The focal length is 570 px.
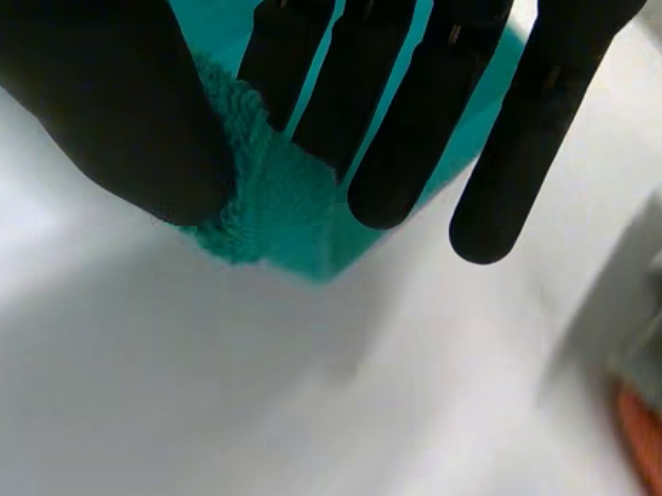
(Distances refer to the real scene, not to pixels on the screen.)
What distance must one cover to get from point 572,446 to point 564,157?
18.1cm

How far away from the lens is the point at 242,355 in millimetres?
184

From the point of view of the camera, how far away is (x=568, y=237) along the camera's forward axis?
30.8 centimetres

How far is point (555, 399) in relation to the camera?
0.810 ft

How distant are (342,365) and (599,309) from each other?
0.160 metres

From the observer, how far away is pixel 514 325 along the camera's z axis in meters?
0.256

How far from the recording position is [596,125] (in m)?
0.398

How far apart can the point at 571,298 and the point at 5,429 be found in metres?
0.249

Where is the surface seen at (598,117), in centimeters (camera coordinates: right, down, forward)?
(19.0, -9.3, 40.7)

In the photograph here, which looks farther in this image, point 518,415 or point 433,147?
point 518,415

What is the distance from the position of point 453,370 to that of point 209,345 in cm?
10.1

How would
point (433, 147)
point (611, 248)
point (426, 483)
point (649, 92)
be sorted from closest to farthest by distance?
point (433, 147)
point (426, 483)
point (611, 248)
point (649, 92)

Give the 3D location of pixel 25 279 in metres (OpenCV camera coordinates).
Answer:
(-0.090, 0.009, 0.161)

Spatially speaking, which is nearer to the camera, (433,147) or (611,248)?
(433,147)

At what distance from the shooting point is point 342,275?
0.217 meters

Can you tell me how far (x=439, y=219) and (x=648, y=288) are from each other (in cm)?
14.5

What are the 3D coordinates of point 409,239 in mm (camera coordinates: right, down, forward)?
(34, -4, 246)

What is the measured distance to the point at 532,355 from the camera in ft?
0.828

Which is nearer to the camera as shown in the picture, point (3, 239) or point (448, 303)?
point (3, 239)

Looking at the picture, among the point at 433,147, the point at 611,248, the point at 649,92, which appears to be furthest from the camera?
the point at 649,92

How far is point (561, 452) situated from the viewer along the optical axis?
0.235 m

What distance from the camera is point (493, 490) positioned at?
0.213 m

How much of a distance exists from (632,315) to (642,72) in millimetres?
310
